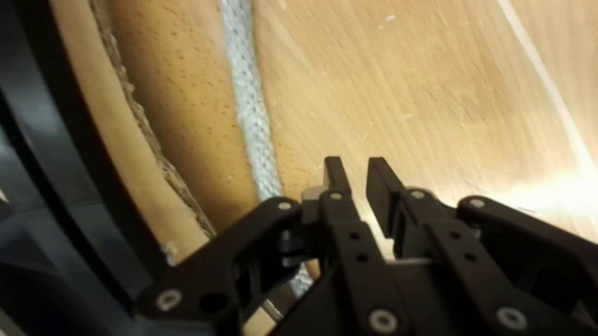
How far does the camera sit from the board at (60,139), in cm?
roughly 17.1 cm

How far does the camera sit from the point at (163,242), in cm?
roughly 21.8 cm

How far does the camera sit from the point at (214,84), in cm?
roughly 22.0 cm

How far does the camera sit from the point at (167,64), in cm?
roughly 21.9 cm

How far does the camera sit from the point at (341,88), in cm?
roughly 20.9 cm

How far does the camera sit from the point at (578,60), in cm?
roughly 18.2 cm

